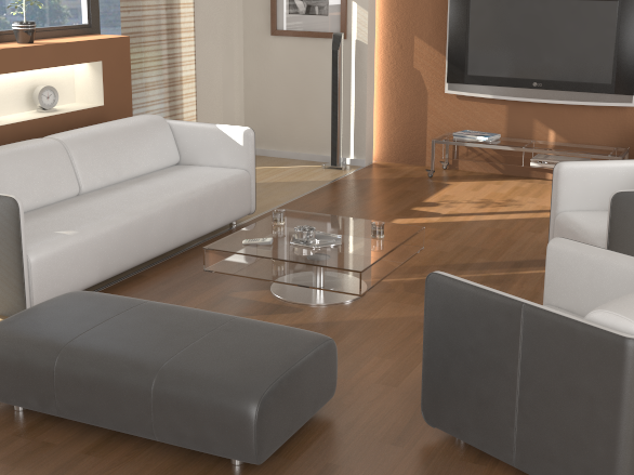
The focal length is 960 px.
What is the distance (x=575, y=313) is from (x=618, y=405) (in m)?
0.98

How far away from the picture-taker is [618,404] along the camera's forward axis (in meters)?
2.95

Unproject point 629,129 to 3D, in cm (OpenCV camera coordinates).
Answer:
(252, -87, 762)

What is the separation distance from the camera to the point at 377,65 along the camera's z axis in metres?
8.44

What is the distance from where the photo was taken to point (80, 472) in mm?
3452

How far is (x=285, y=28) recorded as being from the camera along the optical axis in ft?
27.8

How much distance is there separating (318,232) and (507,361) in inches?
85.0

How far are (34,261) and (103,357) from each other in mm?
1305

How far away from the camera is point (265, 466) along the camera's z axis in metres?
3.48

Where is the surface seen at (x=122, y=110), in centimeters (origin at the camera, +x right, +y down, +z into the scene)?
(-142, -93, 710)

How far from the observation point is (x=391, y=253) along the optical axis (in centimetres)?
499

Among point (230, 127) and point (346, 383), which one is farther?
point (230, 127)

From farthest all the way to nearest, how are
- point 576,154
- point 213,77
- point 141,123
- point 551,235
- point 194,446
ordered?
point 213,77 → point 576,154 → point 141,123 → point 551,235 → point 194,446

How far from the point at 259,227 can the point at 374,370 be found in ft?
4.68

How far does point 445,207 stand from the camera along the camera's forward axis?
7.07 m

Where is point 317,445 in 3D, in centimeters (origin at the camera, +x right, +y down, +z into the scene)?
(0, 77, 363)

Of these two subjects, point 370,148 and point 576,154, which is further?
point 370,148

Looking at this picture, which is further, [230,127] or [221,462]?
[230,127]

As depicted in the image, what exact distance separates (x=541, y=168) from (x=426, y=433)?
4313 millimetres

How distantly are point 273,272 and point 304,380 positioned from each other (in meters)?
1.49

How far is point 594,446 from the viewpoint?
305 cm

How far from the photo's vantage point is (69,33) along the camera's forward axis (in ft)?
22.7

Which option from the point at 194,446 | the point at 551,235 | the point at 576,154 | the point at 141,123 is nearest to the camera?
the point at 194,446
